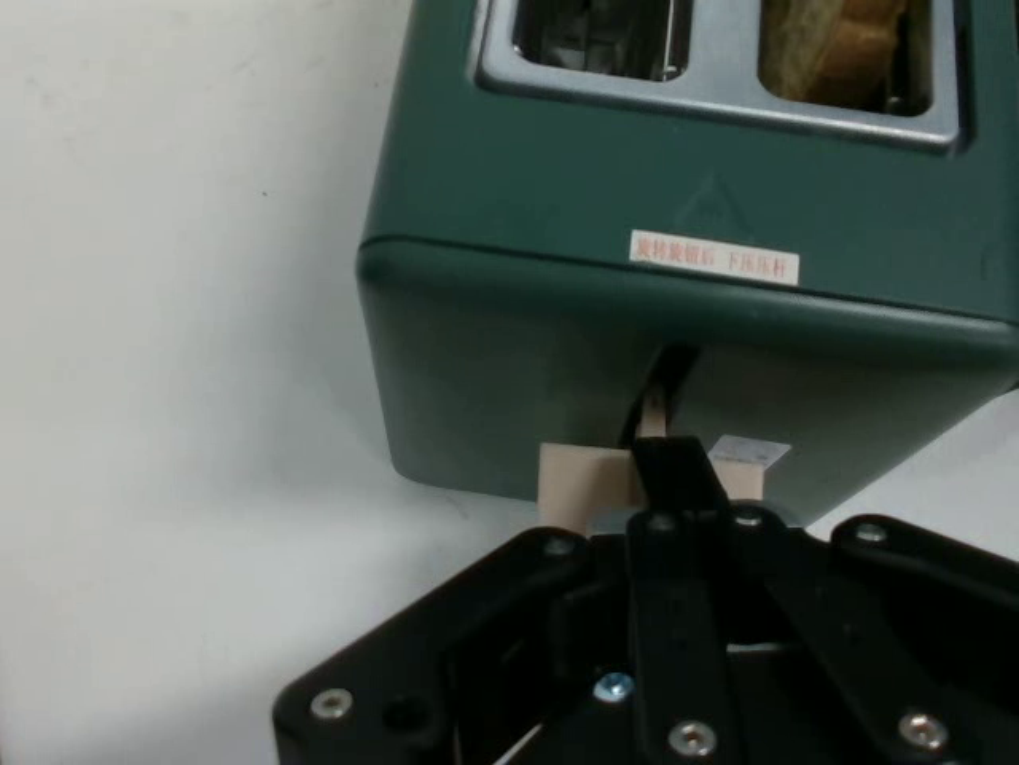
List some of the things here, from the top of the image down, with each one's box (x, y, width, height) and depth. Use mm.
bread slice: [759, 0, 149, 108], 205 mm
green toaster: [358, 0, 661, 523], 175 mm

